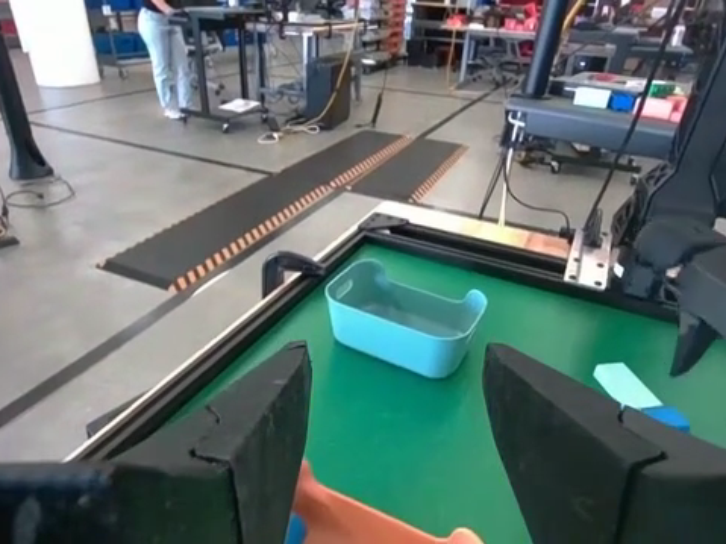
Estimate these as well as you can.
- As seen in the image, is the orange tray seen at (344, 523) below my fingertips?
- yes
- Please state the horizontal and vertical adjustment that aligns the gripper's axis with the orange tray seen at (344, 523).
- left 0.7 in, down 8.2 in
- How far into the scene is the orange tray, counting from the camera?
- around 12.8 in
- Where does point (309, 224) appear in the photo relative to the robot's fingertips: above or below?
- above
